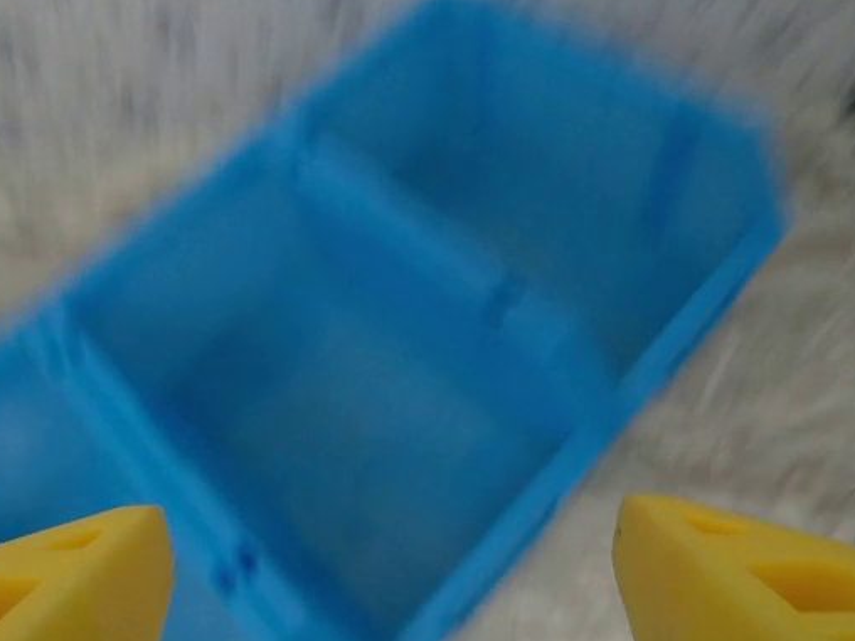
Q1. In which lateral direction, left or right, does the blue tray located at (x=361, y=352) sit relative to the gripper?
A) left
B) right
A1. A

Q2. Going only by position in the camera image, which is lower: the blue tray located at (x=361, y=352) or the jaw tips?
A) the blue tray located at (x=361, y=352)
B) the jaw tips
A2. B

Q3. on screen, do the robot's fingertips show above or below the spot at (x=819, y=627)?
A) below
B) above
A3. B

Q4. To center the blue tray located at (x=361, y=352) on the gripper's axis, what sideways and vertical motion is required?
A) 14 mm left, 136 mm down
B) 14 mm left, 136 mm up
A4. A

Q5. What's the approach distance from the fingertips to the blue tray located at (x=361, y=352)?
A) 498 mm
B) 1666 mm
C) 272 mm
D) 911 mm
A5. C

